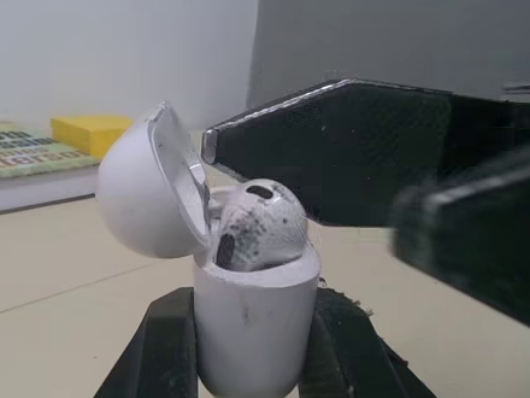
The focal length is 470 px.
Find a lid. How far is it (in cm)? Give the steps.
Location: (143, 188)
Endpoints: (123, 134), (187, 255)
Apparent size = sqrt((187 - 123)^2 + (255 - 134)^2) = 137 px
Actual size ≈ 2.1 cm
Distance = focal length * actual size / apparent size = 470 * 2.1 / 137 = 7.2 cm
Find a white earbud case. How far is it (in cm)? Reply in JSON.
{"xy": [254, 329], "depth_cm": 7.2}
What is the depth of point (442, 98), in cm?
9.2
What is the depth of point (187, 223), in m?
0.07
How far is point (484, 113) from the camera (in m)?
0.09
